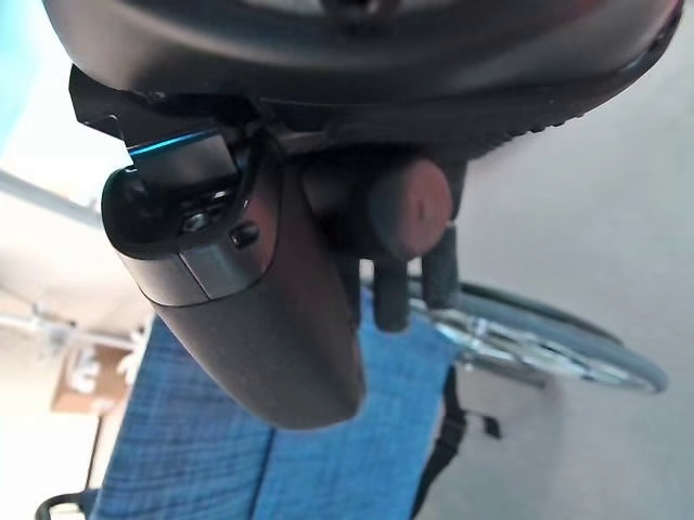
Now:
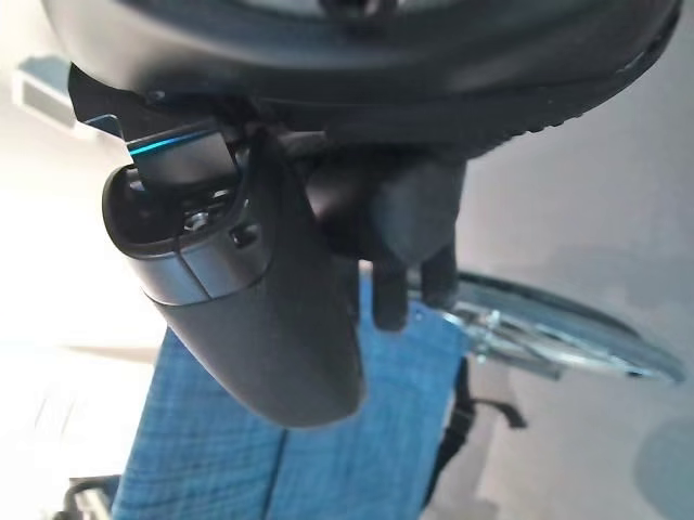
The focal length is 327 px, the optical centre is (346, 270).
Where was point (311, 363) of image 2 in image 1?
on the gripper
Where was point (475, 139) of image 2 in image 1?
on the gripper
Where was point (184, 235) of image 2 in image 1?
on the gripper
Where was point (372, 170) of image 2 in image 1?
moved
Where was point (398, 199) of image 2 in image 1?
moved
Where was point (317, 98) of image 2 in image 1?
on the gripper
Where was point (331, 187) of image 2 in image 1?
moved
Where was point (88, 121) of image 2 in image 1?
on the gripper
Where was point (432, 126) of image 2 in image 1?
on the gripper
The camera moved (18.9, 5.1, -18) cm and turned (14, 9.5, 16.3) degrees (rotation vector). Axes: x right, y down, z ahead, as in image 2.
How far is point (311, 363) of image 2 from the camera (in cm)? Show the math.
Same point in image 1: it moves with the camera, so can't triangulate
Estimated depth: about 8.1 cm
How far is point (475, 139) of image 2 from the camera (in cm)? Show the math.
Same point in image 1: it moves with the camera, so can't triangulate
Estimated depth: about 7.0 cm
